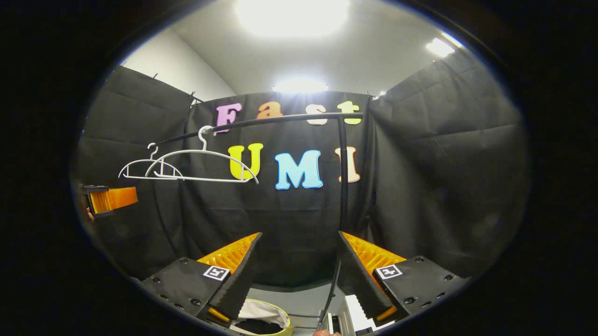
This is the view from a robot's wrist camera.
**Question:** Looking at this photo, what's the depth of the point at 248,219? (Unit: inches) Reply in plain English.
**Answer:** The camera sees the point at 248,219 at a depth of 40.2in.

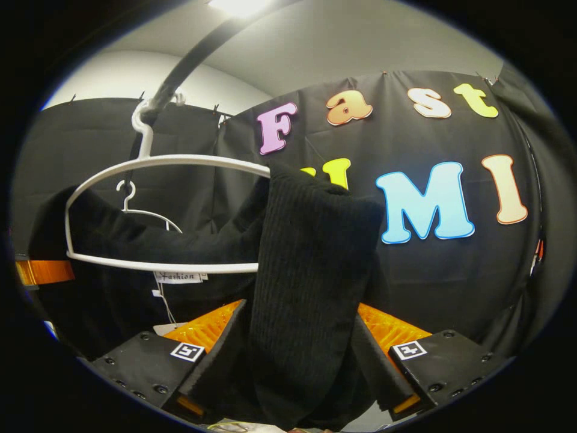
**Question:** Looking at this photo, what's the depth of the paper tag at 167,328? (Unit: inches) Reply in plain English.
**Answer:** The camera sees the paper tag at 167,328 at a depth of 5.4in.

